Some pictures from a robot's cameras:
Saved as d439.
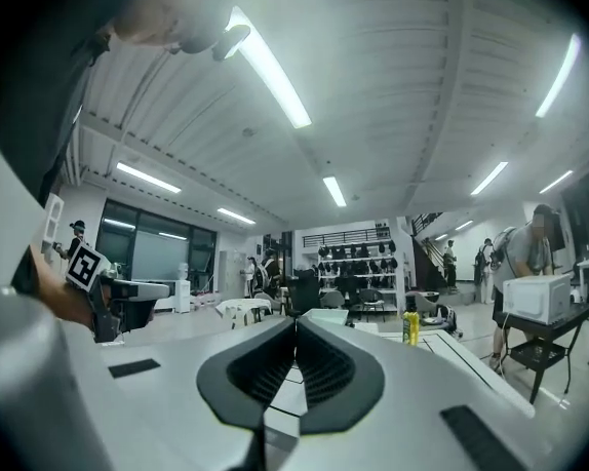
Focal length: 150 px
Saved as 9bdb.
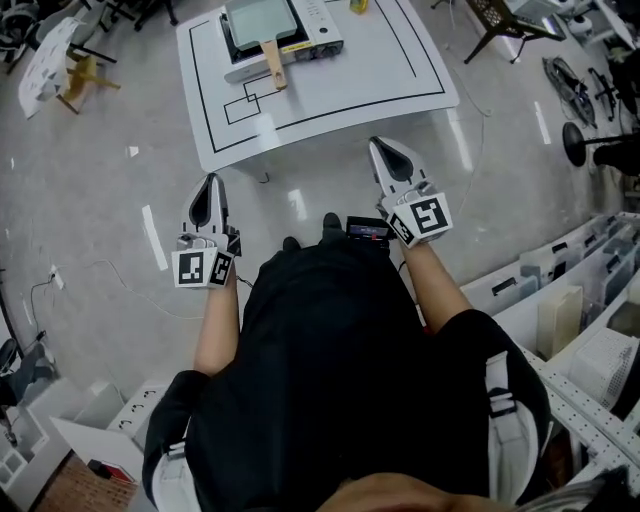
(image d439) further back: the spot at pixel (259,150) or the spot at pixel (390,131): spot at pixel (259,150)
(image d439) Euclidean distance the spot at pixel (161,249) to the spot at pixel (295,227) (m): 4.03
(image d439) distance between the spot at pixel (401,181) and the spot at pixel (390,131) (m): 1.37
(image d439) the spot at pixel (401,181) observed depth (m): 2.65
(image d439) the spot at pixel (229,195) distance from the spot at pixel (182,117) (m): 1.83
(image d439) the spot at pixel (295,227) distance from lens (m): 5.01
